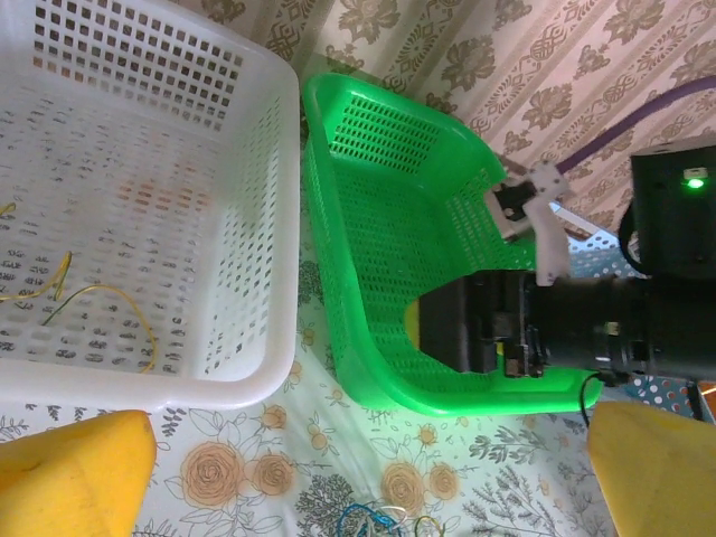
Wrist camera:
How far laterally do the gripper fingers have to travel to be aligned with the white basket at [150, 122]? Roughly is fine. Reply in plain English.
209 millimetres to the left.
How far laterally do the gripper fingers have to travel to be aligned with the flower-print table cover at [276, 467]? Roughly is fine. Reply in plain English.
62 millimetres to the left.
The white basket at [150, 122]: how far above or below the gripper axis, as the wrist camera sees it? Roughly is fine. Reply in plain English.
You need 17 millimetres up.
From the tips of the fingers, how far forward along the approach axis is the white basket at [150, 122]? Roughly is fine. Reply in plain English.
Still 372 millimetres.
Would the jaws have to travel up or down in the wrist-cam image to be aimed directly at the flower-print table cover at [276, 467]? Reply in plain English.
Move down in the image.
